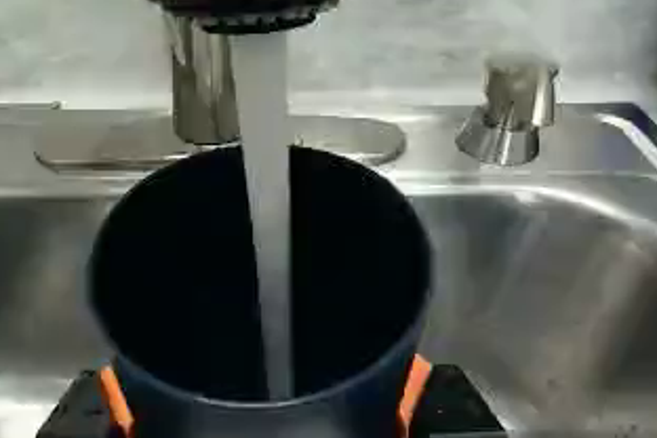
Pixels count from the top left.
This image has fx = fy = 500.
<question>What is the distance between the camera and the faucet @ x=500, y=131?
A. 32.6 centimeters
B. 67.1 centimeters</question>
<answer>A</answer>
<question>Can you estimate how wide the faucet @ x=500, y=131 actually is?
A. 6.5 centimeters
B. 10.6 centimeters
C. 4.0 centimeters
D. 2.5 centimeters</question>
<answer>C</answer>
